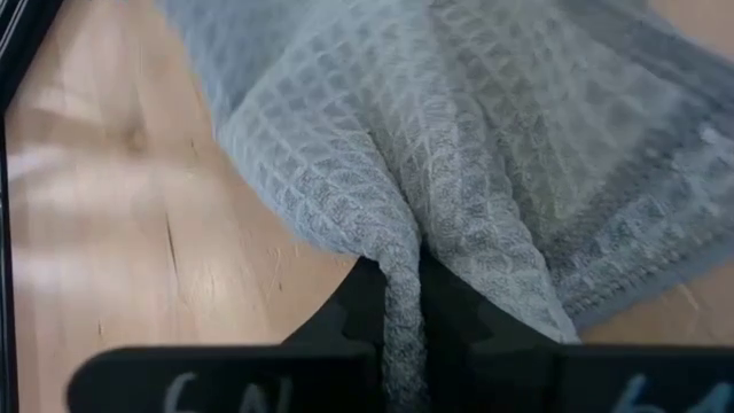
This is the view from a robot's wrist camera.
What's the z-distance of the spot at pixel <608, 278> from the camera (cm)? Approximately 8.2 cm.
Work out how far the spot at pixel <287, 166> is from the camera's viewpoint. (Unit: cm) Maybe 11.6 cm.
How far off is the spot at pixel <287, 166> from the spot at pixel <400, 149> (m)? About 0.035 m apart.
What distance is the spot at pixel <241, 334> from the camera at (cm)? It's roughly 14.3 cm from the lens.
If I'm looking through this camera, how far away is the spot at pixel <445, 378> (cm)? Roughly 7.0 cm.
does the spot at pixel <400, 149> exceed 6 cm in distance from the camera yep
